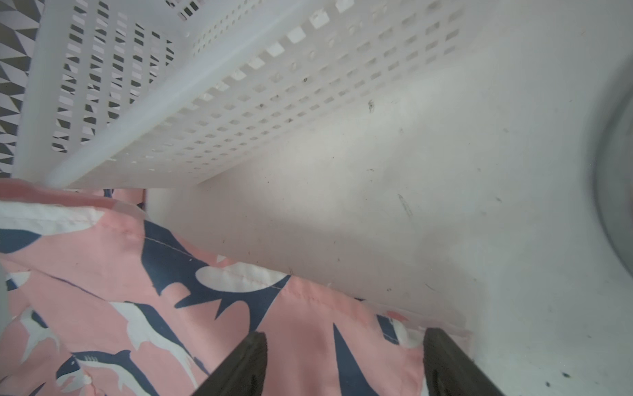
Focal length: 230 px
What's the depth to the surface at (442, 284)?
5.2 inches
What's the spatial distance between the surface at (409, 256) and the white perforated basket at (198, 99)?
5.6 inches
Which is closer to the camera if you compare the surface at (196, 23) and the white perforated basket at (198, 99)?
the white perforated basket at (198, 99)
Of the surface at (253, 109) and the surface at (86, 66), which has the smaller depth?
the surface at (253, 109)
